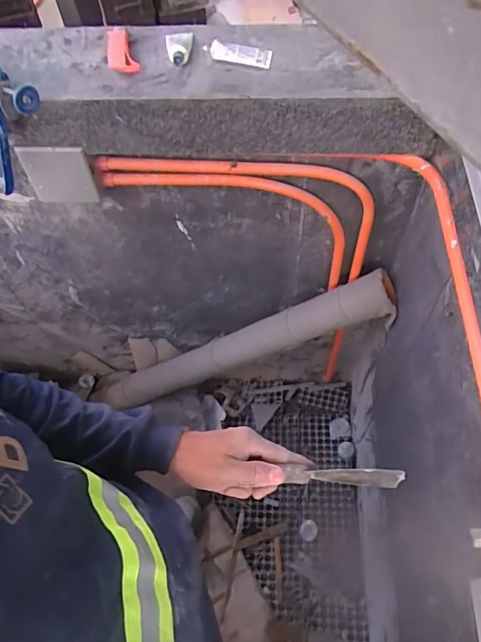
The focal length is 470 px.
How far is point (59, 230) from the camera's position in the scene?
104.7cm

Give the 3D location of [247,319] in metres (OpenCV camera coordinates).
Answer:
(0.020, -0.003, 1.352)

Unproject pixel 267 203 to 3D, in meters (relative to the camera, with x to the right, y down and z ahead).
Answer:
(0.055, -0.241, 0.975)

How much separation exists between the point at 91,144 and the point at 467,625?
2.982ft

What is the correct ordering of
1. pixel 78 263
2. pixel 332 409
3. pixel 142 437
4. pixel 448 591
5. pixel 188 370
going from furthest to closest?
pixel 332 409 > pixel 188 370 > pixel 78 263 > pixel 448 591 > pixel 142 437

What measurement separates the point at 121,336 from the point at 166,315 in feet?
0.652

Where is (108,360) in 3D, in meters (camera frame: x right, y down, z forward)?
(-0.448, 0.134, 1.606)

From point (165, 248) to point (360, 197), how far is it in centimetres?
45.4

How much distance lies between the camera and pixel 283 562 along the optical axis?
1.389 metres

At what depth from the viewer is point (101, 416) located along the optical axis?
49.4cm

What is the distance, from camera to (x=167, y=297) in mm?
1290

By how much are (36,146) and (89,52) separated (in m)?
0.172

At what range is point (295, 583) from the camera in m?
1.350

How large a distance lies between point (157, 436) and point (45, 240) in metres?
0.755

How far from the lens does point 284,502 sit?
4.950ft

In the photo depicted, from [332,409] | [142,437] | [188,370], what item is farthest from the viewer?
[332,409]

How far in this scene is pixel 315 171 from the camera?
0.866 meters

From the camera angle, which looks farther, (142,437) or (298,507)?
(298,507)

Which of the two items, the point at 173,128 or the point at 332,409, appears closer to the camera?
the point at 173,128

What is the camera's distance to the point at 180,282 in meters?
1.235

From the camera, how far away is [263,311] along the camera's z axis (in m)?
1.312

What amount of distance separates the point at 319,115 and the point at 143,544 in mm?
656

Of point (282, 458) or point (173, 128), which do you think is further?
point (173, 128)
